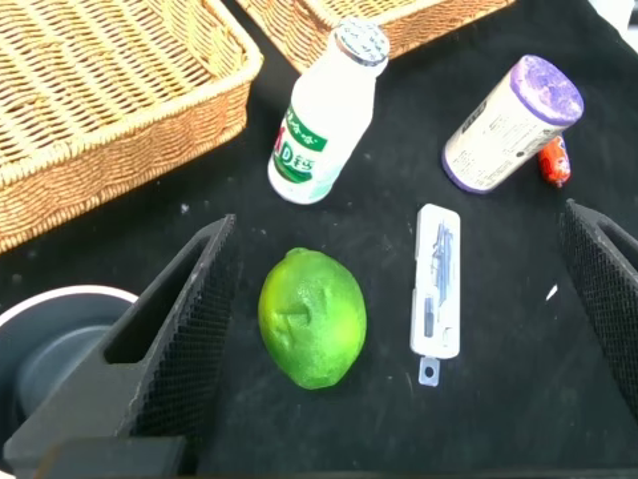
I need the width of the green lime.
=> 7.1 centimetres.
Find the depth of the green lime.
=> 24.0 centimetres.
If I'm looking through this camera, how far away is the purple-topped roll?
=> 33.5 centimetres.
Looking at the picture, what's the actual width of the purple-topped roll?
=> 6.0 centimetres.
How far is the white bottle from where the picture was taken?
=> 25.2 centimetres.
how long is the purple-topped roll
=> 12.3 centimetres.
